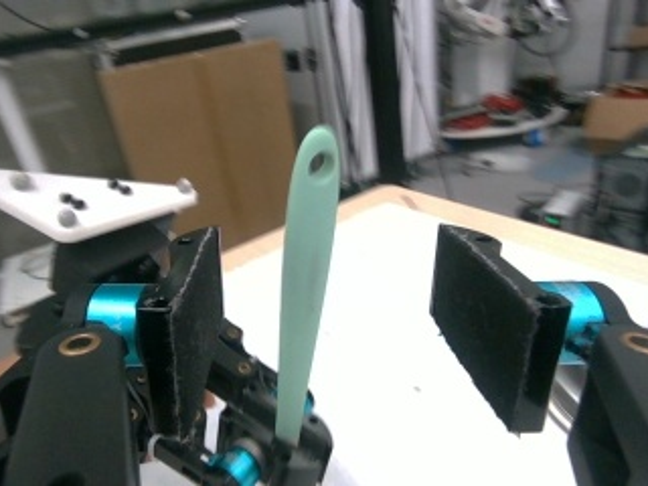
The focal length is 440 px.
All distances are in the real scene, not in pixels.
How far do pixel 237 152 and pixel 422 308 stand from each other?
1.618 metres

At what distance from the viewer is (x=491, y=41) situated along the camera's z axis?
8.940 feet

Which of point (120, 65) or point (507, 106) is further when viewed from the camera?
point (507, 106)

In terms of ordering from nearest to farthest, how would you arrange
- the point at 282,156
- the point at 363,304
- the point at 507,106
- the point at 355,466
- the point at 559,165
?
the point at 355,466 < the point at 363,304 < the point at 282,156 < the point at 559,165 < the point at 507,106

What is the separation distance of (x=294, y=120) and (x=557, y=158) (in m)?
1.490

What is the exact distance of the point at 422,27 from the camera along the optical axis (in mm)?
2289

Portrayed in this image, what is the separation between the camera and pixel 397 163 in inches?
59.32

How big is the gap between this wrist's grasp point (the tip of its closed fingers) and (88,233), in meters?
0.085

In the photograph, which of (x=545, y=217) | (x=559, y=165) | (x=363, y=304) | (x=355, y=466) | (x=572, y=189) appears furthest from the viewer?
(x=559, y=165)

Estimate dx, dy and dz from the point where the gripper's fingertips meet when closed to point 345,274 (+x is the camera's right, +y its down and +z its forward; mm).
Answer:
(25, 31, 419)

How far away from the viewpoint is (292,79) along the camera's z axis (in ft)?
7.513

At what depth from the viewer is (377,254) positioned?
1.851ft

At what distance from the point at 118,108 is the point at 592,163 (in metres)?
2.352

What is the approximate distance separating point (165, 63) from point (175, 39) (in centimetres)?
30.6

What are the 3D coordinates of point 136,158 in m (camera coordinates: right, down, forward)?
(-0.762, -0.342, 1.720)

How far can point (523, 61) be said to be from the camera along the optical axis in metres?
3.246

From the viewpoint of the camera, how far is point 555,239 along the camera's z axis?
554mm

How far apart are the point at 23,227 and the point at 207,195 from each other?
44.00 inches

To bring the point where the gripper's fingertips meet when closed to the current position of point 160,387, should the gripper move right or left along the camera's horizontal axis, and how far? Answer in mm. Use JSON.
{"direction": "left", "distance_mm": 24}

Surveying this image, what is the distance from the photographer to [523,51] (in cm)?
322.3

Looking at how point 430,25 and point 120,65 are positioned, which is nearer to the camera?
point 120,65

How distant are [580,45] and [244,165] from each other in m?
2.464

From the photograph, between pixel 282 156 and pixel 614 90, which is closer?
pixel 282 156

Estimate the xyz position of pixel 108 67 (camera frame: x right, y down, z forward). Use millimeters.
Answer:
(-870, -707, 1691)

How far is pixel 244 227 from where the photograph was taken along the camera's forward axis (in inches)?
80.91

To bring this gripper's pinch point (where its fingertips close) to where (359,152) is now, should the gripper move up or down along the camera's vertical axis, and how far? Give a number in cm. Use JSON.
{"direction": "up", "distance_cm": 30.5}

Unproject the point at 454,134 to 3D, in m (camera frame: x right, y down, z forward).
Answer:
(0.808, -0.680, 2.839)
